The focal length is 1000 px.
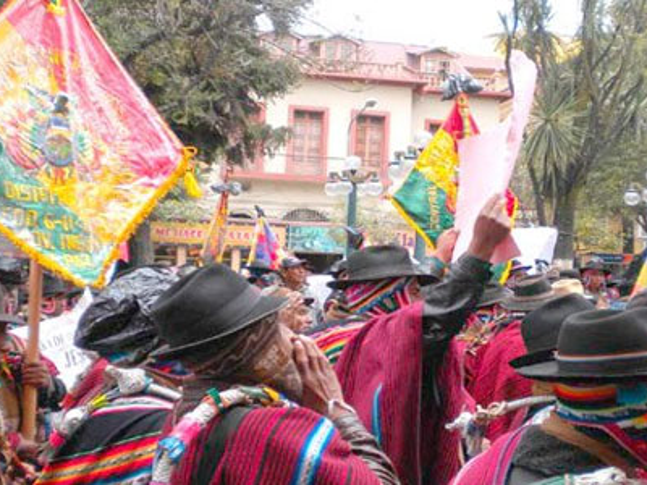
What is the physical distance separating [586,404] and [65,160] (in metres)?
3.53

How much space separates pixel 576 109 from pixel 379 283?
23.7 m

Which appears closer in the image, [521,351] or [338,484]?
[338,484]

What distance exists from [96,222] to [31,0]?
1329mm

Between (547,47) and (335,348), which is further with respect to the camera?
(547,47)

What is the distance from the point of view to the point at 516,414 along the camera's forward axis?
166 inches

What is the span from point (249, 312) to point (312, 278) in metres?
10.8

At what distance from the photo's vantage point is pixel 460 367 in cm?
414

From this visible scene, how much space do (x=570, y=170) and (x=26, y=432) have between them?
23623 mm

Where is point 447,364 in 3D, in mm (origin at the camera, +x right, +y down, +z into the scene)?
(508, 502, 4101)

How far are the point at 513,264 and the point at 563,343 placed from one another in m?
8.00

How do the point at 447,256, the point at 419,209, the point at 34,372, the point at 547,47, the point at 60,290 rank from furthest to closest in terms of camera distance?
1. the point at 547,47
2. the point at 60,290
3. the point at 419,209
4. the point at 34,372
5. the point at 447,256

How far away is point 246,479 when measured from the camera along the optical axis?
8.54 feet

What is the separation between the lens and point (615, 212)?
128 ft

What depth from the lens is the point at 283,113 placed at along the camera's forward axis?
1756 inches

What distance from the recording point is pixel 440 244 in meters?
4.12

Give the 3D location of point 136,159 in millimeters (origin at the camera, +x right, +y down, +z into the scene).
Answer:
(-1050, -469, 5736)

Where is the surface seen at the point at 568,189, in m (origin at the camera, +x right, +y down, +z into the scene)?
(6.77, -1.45, 27.39)

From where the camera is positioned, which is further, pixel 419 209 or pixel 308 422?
pixel 419 209

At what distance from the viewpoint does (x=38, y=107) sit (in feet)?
17.9

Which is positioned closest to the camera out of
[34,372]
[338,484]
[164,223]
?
[338,484]

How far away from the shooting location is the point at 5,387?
5.33 meters

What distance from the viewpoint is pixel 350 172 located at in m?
18.8
